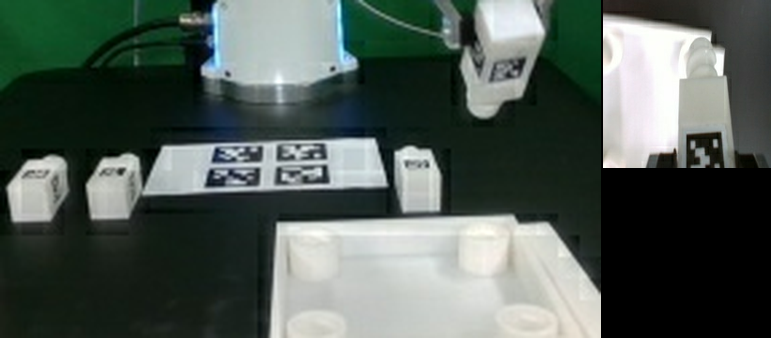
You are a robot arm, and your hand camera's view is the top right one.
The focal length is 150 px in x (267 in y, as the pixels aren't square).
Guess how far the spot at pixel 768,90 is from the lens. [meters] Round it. 0.25 meters.
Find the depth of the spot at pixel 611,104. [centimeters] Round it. 24 centimeters.
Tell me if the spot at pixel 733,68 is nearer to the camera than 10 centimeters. No.
